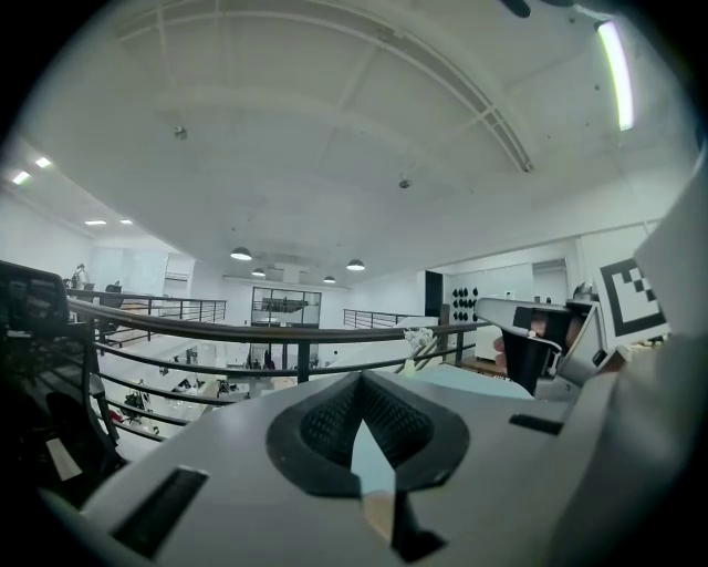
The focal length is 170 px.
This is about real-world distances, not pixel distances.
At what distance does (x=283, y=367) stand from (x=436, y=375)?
745.6 cm

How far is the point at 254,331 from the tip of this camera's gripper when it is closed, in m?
0.826

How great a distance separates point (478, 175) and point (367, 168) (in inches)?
82.12

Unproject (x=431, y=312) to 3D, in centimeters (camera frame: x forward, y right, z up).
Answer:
(460.6, 221.4, -82.0)

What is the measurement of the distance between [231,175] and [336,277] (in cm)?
538.9

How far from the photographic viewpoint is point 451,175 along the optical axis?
8.205ft

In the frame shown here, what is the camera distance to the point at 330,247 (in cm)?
574.4

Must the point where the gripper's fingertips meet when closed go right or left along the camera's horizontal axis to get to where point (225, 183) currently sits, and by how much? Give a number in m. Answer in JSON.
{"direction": "left", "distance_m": 2.744}

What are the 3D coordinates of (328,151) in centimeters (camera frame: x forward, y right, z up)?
(231.7, -47.0, 222.4)

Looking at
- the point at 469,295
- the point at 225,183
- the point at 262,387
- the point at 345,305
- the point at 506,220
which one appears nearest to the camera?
the point at 506,220

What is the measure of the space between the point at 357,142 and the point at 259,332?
2889 mm

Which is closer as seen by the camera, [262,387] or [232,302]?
[262,387]

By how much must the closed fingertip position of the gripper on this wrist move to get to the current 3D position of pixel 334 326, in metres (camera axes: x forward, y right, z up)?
(7.292, -0.991, -1.821)

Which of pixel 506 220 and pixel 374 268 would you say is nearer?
pixel 506 220

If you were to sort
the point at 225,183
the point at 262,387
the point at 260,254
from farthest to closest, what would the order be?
the point at 260,254, the point at 262,387, the point at 225,183

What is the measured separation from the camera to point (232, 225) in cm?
405.9

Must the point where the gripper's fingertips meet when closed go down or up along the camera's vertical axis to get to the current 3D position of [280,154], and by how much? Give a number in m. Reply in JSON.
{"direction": "up", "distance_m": 2.300}

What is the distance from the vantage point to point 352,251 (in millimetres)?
5972

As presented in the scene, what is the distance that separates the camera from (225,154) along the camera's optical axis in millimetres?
2017

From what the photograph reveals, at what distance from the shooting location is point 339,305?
24.865 feet

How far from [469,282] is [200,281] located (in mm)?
8790

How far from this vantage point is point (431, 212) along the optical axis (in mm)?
3499

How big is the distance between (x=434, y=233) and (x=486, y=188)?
55.91 inches

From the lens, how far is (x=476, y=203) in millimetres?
2592

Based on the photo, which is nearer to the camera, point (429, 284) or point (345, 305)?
point (429, 284)

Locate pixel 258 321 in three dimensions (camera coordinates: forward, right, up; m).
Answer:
(6.568, -4.261, -1.603)

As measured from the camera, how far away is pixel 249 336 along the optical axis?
717 mm
